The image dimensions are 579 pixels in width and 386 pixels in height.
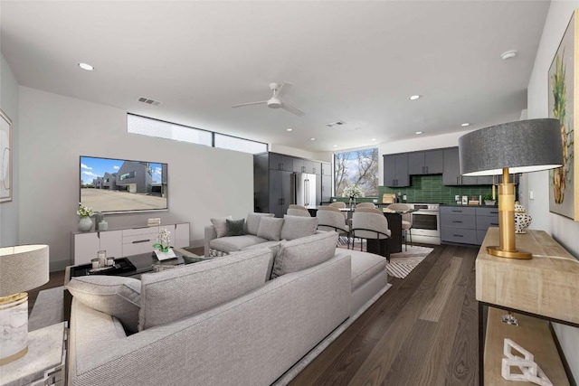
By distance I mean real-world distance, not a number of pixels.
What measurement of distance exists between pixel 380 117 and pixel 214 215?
416cm

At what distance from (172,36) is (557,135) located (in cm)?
296

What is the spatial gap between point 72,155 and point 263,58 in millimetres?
3480

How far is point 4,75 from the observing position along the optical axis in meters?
2.84

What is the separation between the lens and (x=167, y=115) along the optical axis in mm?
4754

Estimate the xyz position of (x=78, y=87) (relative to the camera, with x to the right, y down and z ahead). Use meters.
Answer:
(-2.99, -1.50, 3.54)

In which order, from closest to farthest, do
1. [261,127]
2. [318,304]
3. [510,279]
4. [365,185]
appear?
[510,279] < [318,304] < [261,127] < [365,185]

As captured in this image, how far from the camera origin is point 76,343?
3.14ft

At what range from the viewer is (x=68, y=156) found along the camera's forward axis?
3930mm

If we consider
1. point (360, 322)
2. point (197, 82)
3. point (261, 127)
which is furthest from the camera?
point (261, 127)

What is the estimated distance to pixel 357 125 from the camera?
17.8ft

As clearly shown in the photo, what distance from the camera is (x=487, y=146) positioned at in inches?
46.6

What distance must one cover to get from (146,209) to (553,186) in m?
5.44

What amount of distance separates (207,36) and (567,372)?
3.44m

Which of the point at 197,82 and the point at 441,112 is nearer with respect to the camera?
the point at 197,82

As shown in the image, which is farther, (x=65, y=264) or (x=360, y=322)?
(x=65, y=264)

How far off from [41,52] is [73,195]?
217 cm

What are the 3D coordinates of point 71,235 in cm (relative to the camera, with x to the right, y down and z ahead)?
(-339, 66, 388)

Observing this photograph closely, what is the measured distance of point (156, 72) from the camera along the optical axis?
311 centimetres

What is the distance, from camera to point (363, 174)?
7996mm

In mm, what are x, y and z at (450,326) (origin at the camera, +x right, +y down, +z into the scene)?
(1399, 1167, 2184)

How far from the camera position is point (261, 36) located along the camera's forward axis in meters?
2.43

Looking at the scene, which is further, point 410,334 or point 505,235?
point 410,334
